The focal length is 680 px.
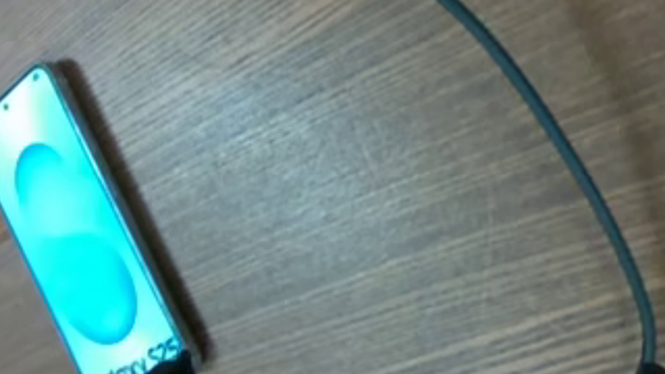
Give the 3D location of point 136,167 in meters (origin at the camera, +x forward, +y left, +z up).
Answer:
(0.290, 0.080, 0.009)

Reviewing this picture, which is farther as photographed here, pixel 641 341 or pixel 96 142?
pixel 96 142

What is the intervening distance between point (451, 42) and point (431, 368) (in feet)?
0.370

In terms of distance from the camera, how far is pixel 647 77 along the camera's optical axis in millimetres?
183

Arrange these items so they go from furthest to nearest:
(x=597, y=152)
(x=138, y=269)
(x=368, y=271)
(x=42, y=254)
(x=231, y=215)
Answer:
(x=42, y=254), (x=138, y=269), (x=231, y=215), (x=368, y=271), (x=597, y=152)

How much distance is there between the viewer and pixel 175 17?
0.265 m

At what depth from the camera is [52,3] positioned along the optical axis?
0.973ft

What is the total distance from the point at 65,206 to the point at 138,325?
2.36 inches

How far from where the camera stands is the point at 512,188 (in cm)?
21.0

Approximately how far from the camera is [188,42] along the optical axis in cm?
26.4

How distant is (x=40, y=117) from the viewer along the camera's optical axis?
30.0cm

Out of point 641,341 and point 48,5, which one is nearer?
point 641,341

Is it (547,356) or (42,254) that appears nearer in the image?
(547,356)

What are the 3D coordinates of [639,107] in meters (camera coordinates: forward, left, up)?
(0.186, -0.089, 0.023)

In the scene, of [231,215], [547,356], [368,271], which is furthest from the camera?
[231,215]

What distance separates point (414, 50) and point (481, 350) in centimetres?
10.3

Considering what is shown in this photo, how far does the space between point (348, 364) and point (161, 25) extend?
149 mm

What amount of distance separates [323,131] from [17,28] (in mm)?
160

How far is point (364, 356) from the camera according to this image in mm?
250

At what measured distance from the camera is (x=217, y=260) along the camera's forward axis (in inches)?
10.89

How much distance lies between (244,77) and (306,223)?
59 mm

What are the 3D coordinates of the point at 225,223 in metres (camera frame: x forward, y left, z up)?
(0.271, 0.041, -0.014)

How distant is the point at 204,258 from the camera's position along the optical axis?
0.918ft
